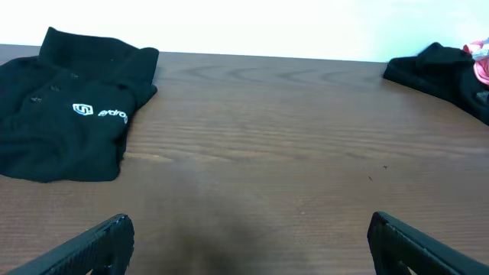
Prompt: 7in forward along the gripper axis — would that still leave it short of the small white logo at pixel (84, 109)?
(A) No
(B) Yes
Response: B

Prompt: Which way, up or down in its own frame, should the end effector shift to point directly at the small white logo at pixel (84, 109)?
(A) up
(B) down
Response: B

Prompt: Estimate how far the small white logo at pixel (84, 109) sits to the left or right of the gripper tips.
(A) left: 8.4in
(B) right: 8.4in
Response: A

